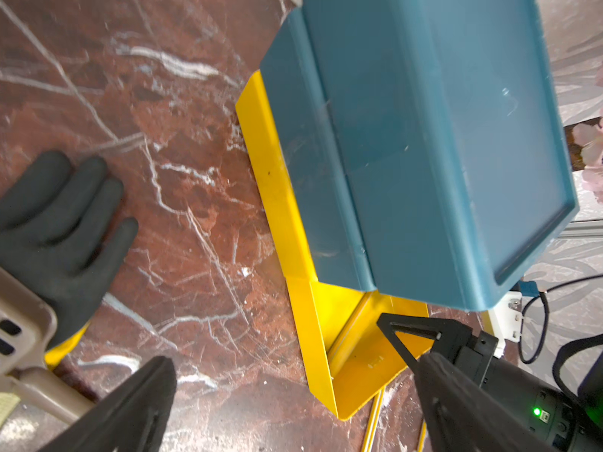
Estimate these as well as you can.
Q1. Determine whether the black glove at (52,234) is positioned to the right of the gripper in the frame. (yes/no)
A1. no

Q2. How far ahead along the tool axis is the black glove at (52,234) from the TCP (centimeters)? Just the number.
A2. 11.1

